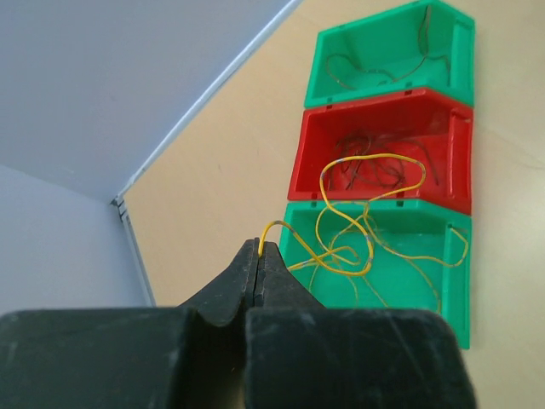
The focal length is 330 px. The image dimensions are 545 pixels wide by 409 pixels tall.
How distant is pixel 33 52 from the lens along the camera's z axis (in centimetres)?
49.7

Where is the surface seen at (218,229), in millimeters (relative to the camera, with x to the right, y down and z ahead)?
(-88, 32, 522)

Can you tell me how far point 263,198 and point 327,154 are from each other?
0.123 m

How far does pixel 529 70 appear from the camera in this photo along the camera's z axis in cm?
35.8

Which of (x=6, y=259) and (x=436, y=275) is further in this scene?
(x=6, y=259)

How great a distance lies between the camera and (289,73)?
55.5cm

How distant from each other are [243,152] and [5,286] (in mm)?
378

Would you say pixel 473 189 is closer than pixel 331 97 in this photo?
Yes

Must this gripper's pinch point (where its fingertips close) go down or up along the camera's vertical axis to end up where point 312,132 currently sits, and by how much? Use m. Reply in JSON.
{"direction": "up", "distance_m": 0.108}

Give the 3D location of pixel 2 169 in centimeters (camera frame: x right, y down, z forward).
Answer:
(-47.8, -6.9, 57.7)

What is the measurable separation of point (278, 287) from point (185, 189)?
53.5 centimetres

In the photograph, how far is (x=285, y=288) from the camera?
90 millimetres

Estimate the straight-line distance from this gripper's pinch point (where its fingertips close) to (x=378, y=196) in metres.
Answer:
0.201

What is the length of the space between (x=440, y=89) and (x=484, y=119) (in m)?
0.076

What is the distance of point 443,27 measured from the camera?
38.4 cm

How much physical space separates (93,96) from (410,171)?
1.759 ft

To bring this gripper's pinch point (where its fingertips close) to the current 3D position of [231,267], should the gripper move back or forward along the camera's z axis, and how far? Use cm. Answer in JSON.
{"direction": "back", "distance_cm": 4.0}

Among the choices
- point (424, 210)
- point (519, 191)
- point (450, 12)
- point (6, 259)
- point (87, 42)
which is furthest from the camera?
point (87, 42)

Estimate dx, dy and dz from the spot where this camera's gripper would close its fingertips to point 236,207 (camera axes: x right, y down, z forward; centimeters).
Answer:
(-5.4, -1.9, 36.8)

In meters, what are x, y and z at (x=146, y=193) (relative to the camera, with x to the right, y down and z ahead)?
(-0.253, -0.031, 0.657)

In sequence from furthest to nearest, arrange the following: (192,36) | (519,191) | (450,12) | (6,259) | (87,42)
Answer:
1. (192,36)
2. (87,42)
3. (6,259)
4. (450,12)
5. (519,191)

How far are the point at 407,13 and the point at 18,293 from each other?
1.974ft

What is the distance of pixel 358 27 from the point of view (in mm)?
409

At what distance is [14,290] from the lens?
437 millimetres

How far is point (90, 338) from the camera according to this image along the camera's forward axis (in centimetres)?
3.3

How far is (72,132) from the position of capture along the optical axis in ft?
1.983

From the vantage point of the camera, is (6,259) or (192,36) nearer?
(6,259)
